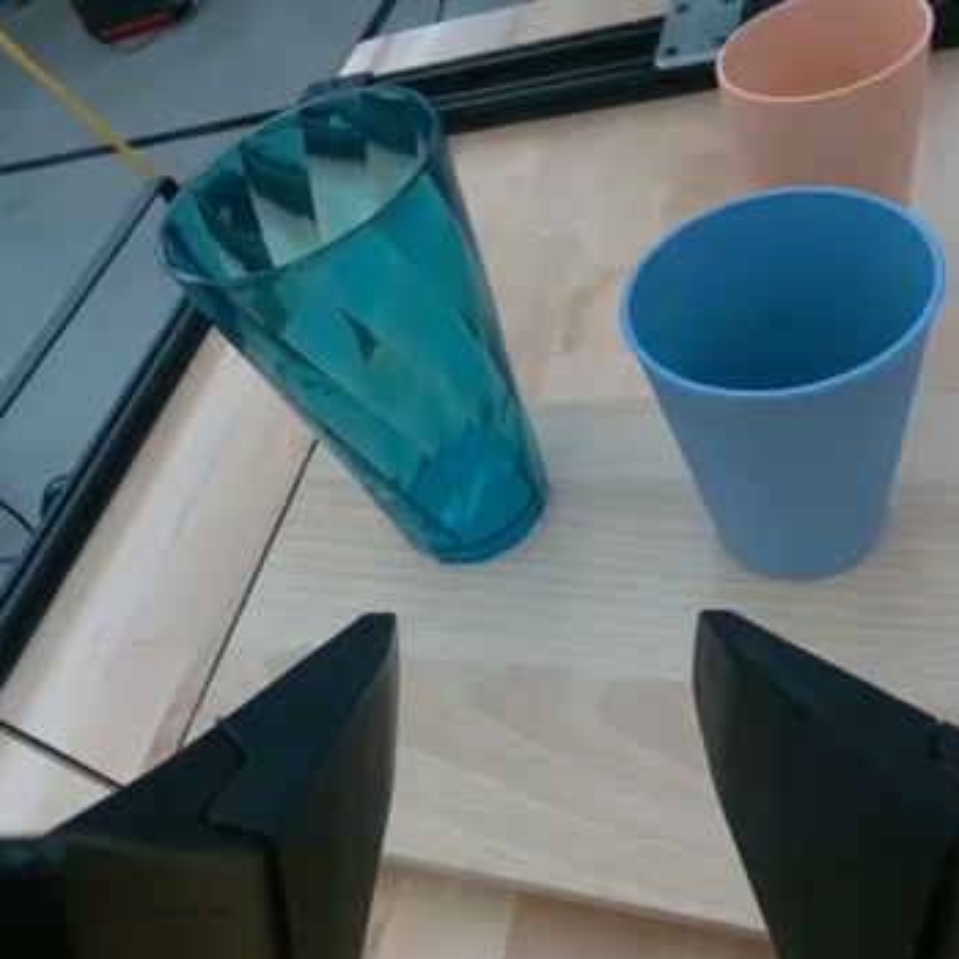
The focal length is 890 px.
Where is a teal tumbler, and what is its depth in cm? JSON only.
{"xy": [347, 276], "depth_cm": 23.4}
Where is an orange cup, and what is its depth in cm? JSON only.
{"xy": [825, 59], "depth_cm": 37.0}
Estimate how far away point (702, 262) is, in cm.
26.8
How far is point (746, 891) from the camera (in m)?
0.245
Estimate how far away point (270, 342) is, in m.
0.248
